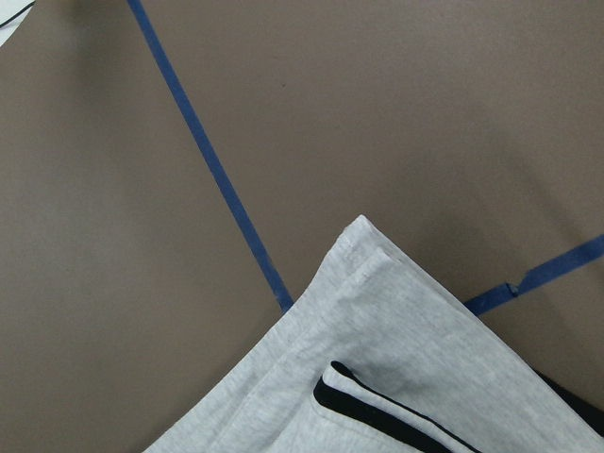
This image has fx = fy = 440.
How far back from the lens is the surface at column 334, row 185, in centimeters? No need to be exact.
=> The depth is 28 cm.
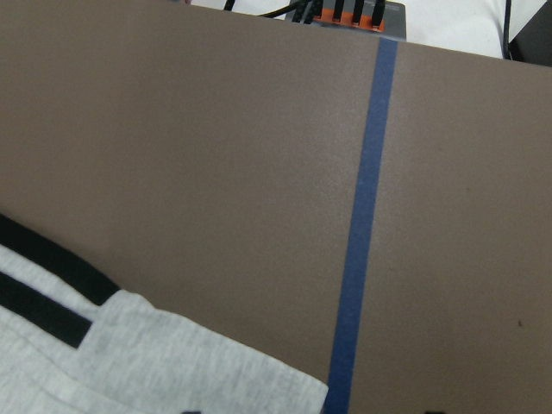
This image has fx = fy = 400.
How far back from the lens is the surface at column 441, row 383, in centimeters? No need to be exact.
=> The depth is 17 cm.
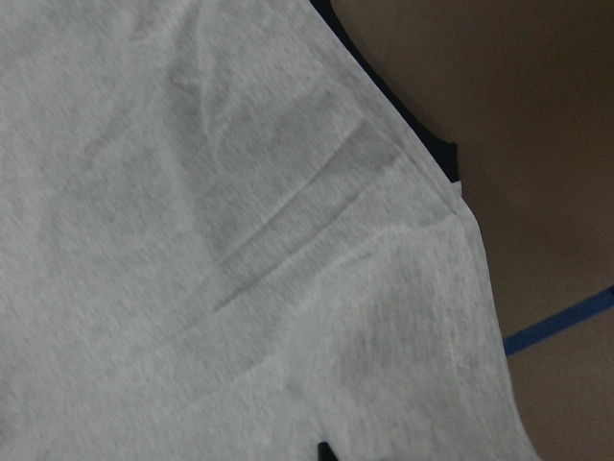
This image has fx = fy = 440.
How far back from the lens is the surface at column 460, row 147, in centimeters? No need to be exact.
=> The depth is 24 cm.
